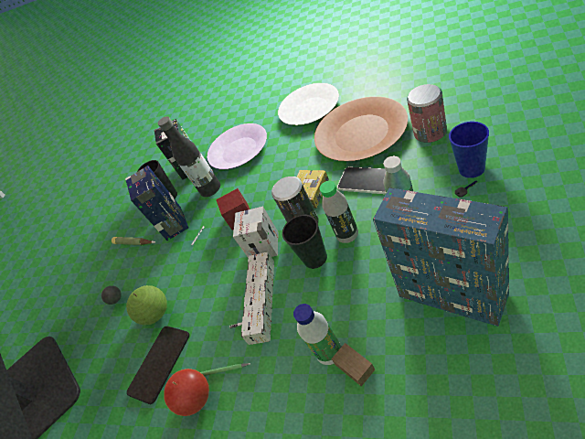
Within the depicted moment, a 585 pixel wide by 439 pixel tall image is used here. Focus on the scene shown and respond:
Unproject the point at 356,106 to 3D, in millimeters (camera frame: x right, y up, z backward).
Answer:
(167, 292, -1204)

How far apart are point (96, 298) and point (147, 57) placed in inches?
47.05

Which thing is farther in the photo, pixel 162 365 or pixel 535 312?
pixel 162 365

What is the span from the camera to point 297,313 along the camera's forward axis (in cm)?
71.5

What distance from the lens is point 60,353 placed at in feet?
3.35

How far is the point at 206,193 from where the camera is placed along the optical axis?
119.4 cm

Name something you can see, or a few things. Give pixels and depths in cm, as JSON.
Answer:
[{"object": "ball", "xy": [111, 294], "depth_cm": 104.4}, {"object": "block", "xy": [353, 364], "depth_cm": 75.8}, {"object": "can", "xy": [427, 112], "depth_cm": 98.6}, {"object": "cube", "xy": [231, 206], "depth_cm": 105.8}]

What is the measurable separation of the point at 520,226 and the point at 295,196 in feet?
1.37

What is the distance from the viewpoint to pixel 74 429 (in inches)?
35.18

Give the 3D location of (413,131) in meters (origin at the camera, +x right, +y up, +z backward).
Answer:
(0.276, 0.201, -1.059)

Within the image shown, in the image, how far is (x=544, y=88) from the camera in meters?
1.04

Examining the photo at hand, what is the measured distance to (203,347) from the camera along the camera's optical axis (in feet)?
2.99

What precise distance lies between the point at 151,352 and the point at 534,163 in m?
0.85

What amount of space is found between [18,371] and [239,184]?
65.4cm

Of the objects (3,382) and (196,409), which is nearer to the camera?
(196,409)

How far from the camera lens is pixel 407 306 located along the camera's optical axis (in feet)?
2.68

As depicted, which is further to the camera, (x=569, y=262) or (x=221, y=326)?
(x=221, y=326)

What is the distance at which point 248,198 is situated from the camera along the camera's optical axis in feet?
3.76
